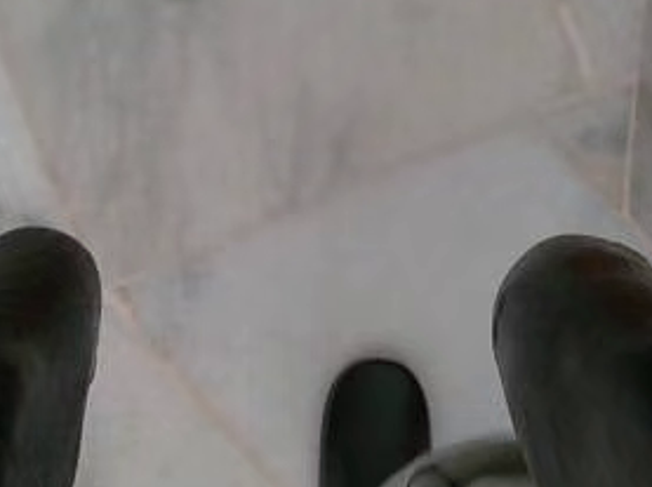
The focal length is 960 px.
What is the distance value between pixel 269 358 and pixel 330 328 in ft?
0.15

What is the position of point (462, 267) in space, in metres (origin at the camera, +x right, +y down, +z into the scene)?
(0.087, 0.015, 0.634)

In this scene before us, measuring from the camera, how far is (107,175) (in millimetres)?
637

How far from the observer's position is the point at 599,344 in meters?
0.09

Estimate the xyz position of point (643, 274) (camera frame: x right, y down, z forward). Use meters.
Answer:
(0.030, 0.003, 0.095)

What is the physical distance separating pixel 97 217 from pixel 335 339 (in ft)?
0.59

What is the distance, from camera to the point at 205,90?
643 mm

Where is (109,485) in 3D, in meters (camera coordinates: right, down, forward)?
(-0.143, 0.160, 0.619)

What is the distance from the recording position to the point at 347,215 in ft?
2.09

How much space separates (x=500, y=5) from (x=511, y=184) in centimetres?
12.0

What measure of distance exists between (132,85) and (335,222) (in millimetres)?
166

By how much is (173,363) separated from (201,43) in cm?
21.7

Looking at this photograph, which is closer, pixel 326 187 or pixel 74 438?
pixel 74 438

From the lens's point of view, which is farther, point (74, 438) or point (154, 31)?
point (154, 31)

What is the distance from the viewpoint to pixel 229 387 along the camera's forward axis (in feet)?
2.05

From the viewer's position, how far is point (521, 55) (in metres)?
0.65

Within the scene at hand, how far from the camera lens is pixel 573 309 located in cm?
9.1

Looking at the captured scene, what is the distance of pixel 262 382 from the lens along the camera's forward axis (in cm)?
62.6

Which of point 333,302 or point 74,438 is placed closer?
point 74,438

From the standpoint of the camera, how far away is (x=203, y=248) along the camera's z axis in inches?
24.93

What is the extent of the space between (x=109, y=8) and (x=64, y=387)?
1.983ft
